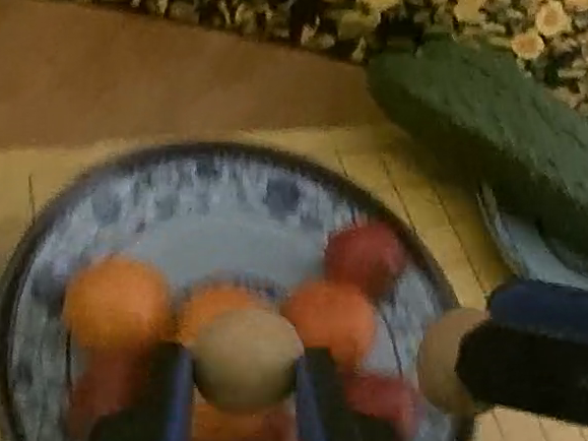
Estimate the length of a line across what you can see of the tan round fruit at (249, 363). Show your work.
True size ≈ 2.1 cm
Opposite edges: (231, 310), (264, 407)
Size in pixels = √((264 - 231)² + (407 - 310)²) = 102 px
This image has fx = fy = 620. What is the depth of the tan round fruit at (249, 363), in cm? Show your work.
Depth = focal length × true size / size in pixels = 620 × 2.1 / 102 = 12.8 cm
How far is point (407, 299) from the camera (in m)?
0.243
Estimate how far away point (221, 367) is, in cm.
12.0
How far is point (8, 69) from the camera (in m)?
0.276
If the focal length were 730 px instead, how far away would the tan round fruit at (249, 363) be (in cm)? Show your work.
Depth = focal length × true size / size in pixels = 730 × 2.1 / 102 = 15.0 cm
